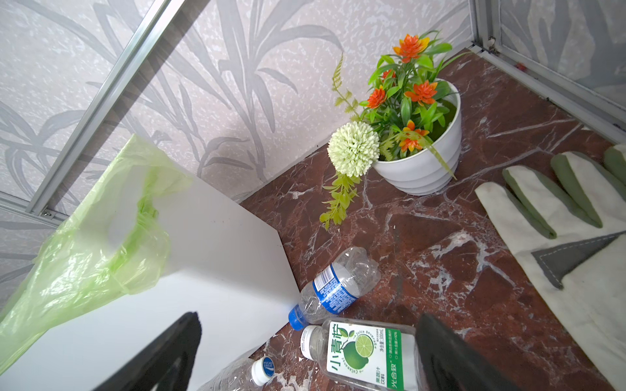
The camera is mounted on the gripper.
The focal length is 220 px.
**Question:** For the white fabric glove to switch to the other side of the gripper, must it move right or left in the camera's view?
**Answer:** left

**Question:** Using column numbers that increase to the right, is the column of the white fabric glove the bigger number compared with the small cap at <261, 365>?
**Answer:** yes

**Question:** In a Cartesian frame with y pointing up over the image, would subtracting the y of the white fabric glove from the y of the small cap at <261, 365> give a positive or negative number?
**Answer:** negative

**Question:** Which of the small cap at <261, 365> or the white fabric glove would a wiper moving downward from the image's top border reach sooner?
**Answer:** the white fabric glove

